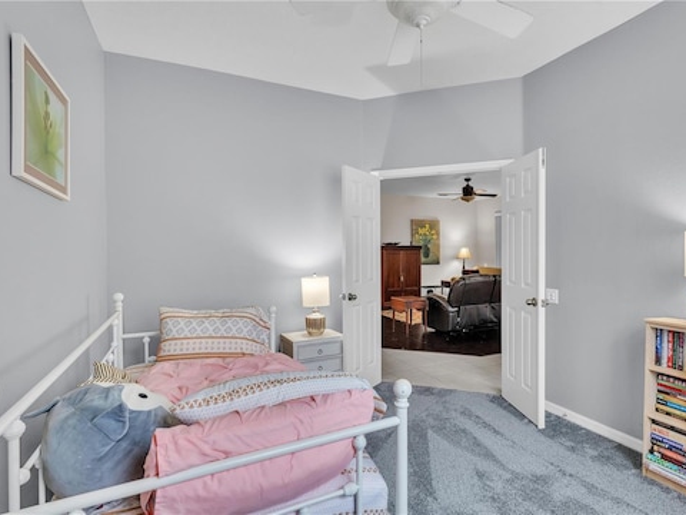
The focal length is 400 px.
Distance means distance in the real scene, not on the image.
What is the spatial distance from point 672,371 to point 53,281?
10.5ft

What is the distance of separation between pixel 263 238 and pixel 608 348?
2.86 meters

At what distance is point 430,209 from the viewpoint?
897 cm

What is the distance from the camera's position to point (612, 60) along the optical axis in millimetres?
2665

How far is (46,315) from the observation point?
184 cm

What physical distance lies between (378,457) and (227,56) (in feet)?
10.3

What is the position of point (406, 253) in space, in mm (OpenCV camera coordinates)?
(1345, -74, 8296)

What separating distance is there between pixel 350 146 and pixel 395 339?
3.07 meters

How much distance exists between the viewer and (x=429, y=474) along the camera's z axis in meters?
2.33

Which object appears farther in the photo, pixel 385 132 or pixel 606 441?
pixel 385 132

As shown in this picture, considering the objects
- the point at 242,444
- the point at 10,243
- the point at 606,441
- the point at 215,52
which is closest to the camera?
the point at 242,444

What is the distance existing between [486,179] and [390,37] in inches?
182

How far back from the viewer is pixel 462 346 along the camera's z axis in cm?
537

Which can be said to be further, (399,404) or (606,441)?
(606,441)

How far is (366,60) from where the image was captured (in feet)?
10.6

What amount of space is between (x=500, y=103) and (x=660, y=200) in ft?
5.30

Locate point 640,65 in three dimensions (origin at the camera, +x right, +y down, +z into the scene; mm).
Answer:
(1948, -1255, 2487)

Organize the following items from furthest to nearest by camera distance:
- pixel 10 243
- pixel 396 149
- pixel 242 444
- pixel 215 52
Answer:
pixel 396 149
pixel 215 52
pixel 10 243
pixel 242 444

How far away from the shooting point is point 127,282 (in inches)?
129

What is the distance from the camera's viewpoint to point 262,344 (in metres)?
2.98

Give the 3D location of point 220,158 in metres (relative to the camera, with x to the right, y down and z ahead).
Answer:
(-1.03, -0.85, 3.54)

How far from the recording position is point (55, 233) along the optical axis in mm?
1997
